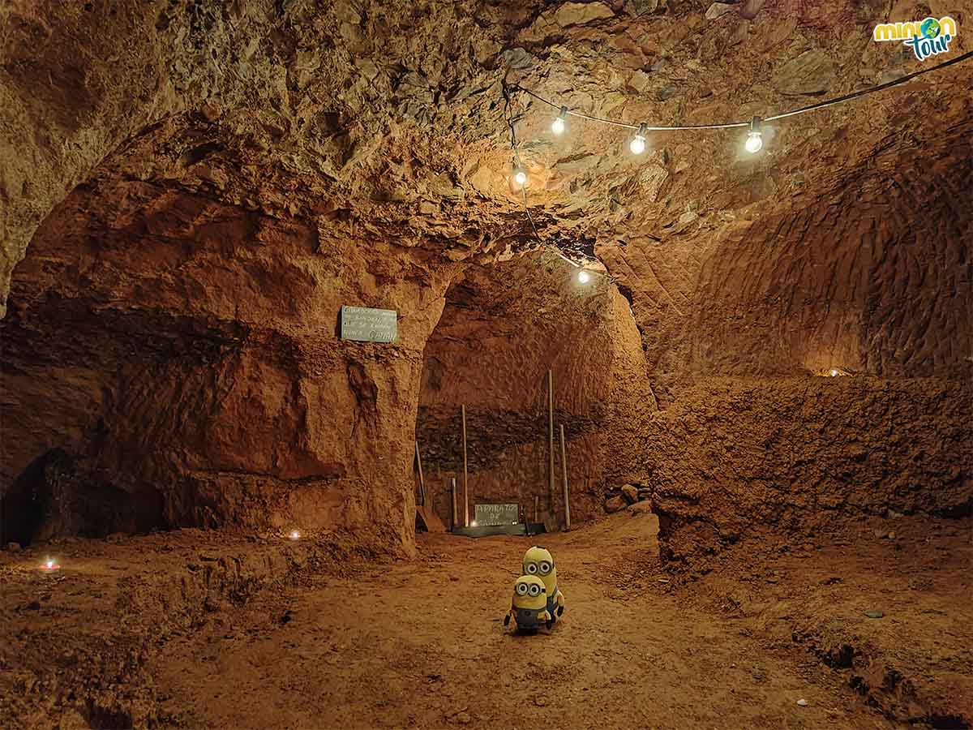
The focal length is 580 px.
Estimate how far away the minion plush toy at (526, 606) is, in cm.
324.6
